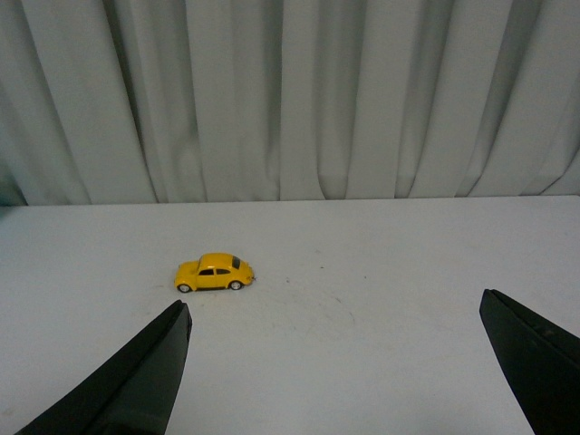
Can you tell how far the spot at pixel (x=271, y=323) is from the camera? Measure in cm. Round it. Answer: 44 centimetres.
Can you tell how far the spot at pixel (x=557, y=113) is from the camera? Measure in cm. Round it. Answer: 58 centimetres.
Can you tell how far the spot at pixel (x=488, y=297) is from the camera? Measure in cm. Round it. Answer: 10 centimetres.
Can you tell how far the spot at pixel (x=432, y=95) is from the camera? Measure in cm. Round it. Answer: 59 centimetres.
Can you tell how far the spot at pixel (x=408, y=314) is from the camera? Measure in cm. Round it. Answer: 45 centimetres.
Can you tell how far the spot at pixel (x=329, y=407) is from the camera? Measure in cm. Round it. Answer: 34 centimetres.
